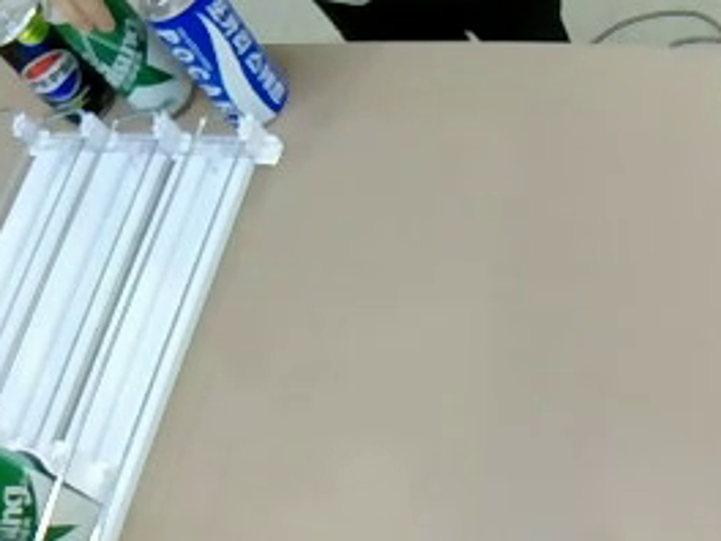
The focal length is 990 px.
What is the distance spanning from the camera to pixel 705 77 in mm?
607

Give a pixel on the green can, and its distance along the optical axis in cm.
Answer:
(118, 47), 69.2 cm

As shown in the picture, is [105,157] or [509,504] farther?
[105,157]

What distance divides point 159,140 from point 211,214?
0.083 meters

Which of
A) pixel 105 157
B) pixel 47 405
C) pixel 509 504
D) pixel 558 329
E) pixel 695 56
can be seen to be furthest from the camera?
pixel 105 157

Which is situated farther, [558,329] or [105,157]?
[105,157]

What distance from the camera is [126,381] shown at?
2.139ft

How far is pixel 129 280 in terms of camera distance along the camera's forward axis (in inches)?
27.36

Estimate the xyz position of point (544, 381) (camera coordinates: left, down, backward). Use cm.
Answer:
(-10.5, 6.2, -55.6)

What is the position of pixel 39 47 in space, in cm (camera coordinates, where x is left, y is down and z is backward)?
(24.1, -17.0, -71.6)

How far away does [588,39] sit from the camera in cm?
178.8

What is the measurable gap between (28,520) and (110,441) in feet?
0.336

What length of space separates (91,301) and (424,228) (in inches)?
9.75

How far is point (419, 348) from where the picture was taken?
0.594 meters

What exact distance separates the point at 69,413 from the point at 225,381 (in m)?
0.120

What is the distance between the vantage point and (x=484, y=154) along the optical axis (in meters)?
0.640

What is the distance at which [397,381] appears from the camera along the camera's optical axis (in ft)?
1.932

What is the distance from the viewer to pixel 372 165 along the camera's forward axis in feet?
2.192
